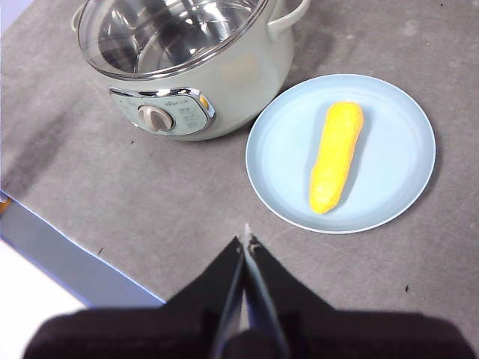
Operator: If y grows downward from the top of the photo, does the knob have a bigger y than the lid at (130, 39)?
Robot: Yes
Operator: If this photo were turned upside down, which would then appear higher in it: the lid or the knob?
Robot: The knob
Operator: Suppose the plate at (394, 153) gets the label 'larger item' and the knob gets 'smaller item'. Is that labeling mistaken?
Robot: No
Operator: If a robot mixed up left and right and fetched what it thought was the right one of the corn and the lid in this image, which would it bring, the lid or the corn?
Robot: The lid
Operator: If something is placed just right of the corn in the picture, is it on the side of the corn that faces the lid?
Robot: No
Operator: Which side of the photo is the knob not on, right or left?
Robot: Right
